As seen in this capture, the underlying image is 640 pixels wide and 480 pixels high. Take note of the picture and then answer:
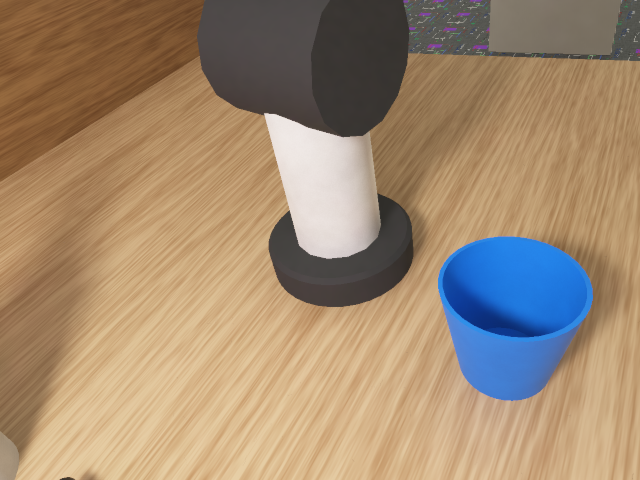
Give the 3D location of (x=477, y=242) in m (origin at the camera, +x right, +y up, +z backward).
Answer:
(0.108, -0.002, -0.345)

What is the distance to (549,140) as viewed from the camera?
56.7 centimetres

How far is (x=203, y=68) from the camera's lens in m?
0.357

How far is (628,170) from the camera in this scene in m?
0.503

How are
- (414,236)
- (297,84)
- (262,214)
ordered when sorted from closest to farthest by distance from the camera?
(297,84) → (414,236) → (262,214)

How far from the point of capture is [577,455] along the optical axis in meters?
0.307

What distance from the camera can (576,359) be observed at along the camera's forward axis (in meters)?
0.355

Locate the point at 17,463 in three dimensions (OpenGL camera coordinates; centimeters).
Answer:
(-22.2, -16.4, -36.8)

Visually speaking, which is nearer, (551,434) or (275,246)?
(551,434)

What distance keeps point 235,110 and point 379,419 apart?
564 millimetres

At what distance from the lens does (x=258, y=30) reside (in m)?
0.310

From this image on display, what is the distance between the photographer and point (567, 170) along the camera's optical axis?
20.48 inches

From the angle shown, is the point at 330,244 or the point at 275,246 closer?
the point at 330,244

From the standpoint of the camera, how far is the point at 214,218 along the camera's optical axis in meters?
0.565

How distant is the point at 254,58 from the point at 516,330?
0.270m

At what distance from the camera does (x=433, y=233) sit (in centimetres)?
48.2

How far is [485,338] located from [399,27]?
208 millimetres

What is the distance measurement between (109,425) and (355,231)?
0.242m

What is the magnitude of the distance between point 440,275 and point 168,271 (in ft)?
0.964

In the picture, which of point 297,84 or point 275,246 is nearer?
point 297,84

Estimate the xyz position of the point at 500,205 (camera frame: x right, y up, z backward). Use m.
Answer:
(0.178, 0.034, -0.496)

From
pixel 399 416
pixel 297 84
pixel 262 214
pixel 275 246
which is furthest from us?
pixel 262 214
